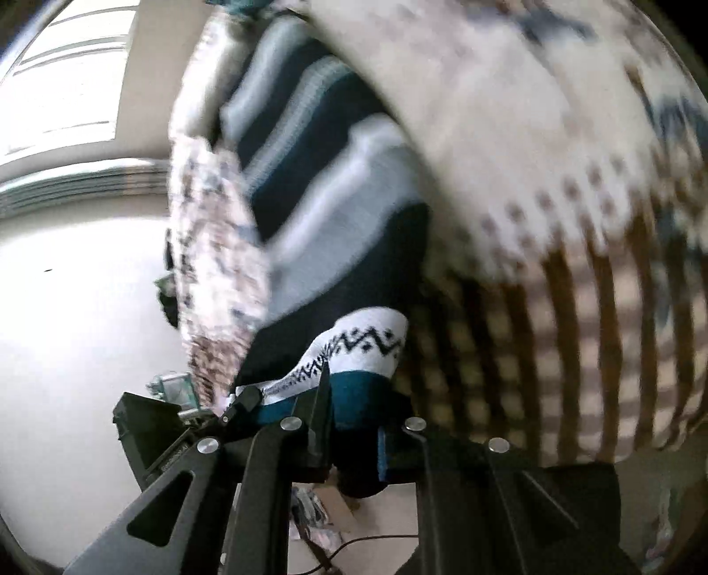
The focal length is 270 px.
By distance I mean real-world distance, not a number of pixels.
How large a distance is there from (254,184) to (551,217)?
0.801 feet

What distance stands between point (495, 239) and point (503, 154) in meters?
0.06

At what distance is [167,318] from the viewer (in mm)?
1648

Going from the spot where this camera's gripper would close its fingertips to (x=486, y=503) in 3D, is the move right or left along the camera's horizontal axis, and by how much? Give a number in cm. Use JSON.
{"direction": "right", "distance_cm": 3.3}

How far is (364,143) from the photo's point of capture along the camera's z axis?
0.16m

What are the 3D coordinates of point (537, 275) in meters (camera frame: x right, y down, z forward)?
(0.110, -0.012, 0.144)

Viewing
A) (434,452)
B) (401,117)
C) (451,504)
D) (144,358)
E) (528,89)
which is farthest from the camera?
(144,358)

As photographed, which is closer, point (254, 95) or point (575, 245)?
point (575, 245)

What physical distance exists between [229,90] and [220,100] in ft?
0.10

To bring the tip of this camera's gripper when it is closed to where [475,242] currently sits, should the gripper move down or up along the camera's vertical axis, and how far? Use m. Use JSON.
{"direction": "up", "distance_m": 0.072}

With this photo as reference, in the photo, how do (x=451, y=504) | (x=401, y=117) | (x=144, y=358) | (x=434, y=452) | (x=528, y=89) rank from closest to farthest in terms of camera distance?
(x=451, y=504) < (x=434, y=452) < (x=528, y=89) < (x=401, y=117) < (x=144, y=358)

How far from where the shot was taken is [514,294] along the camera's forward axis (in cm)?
15.8

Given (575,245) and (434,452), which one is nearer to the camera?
(434,452)

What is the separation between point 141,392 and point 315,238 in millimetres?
2062

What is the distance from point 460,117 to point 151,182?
101.31 inches

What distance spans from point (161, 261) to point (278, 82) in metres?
2.16

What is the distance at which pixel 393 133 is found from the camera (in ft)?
0.53

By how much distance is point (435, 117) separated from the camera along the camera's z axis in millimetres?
169

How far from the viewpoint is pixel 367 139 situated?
0.16 meters

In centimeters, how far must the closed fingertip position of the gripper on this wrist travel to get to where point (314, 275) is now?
8.9

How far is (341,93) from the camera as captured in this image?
17.0cm

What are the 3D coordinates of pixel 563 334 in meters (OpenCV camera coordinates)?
(0.127, 0.024, 0.135)

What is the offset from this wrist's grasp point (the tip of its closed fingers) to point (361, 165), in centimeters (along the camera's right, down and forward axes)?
(0.1, -12.1, 3.7)

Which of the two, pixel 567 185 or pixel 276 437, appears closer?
pixel 276 437

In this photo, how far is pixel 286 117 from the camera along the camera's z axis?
0.20 m

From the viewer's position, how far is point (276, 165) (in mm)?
212

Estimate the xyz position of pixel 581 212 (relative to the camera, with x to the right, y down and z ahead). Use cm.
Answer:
(12.8, -4.8, 11.4)
